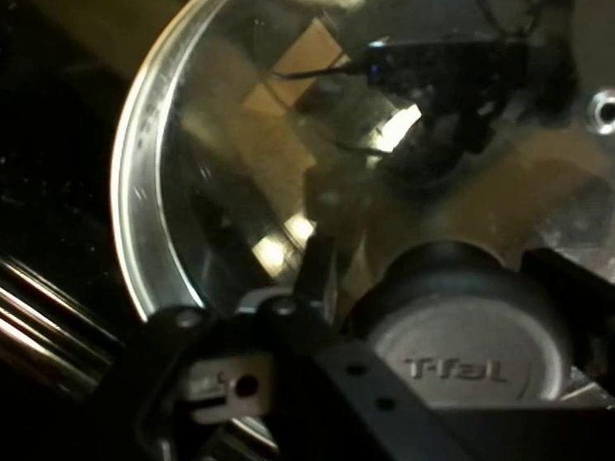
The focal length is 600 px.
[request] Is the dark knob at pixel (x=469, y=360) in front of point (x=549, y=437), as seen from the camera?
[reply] nope
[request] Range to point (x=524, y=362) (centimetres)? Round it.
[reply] 15 cm
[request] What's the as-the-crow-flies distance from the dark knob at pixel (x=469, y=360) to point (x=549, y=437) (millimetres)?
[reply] 56 mm
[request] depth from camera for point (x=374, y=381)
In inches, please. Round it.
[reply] 4 in
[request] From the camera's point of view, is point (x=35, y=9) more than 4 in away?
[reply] yep
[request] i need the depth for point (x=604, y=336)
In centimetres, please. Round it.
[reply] 14 cm
